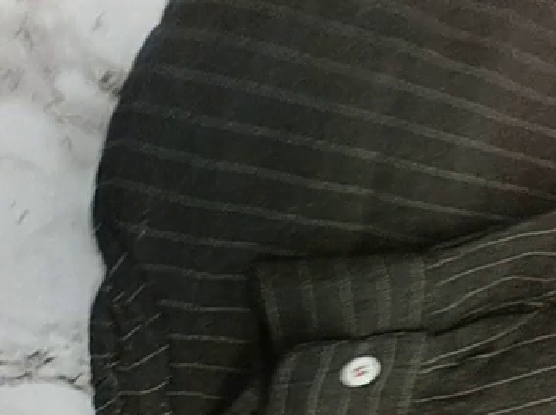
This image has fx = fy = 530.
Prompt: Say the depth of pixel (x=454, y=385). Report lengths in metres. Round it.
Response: In this image, the depth of pixel (x=454, y=385) is roughly 0.18 metres.

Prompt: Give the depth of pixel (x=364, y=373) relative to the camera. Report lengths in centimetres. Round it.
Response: The z-distance from the camera to pixel (x=364, y=373) is 17 centimetres.

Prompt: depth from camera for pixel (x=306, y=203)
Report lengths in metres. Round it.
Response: The depth of pixel (x=306, y=203) is 0.17 metres.

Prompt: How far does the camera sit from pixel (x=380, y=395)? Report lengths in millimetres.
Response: In this image, the depth of pixel (x=380, y=395) is roughly 169 millimetres.

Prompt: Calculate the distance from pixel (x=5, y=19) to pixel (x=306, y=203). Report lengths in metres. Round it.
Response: Pixel (x=306, y=203) lies at a distance from pixel (x=5, y=19) of about 0.11 metres.

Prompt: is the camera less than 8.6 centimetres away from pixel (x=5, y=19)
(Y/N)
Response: N

